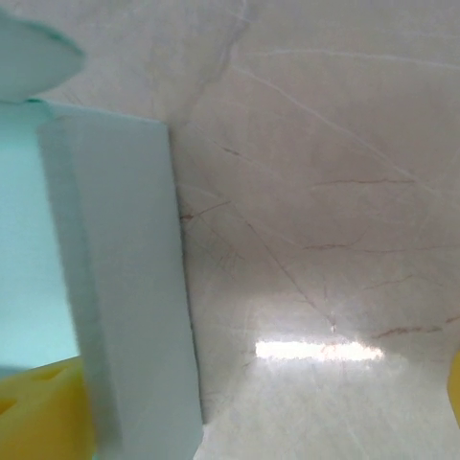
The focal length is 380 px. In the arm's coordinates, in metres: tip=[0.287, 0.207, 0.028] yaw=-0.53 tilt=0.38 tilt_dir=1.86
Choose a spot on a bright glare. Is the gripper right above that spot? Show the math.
Bright glare: pixel (268, 350)
Where the gripper would land: (294, 339)
Error right in the picture ~ -0.008 m
Error up in the picture ~ -0.005 m
Picture right, in the arm's axes = (cos(yaw), sin(yaw)) = (cos(-0.53), sin(-0.53)) = (0.863, -0.506)
Picture up, in the arm's axes = (-sin(yaw), cos(yaw)) = (0.506, 0.863)
Move = error right * picture right + error up * picture up = -0.008 * (0.863, -0.506) + (-0.005) * (0.506, 0.863) = (-0.009, 0.000) m
Target = tip + move = (0.287, 0.207) + (-0.009, 0.000) = (0.278, 0.207) m
Length of the move = sqrt((-0.009)**2 + 0.000**2) = 0.009 m
Lined up (within 0.02 m)? 0.009 < 0.02, so yes
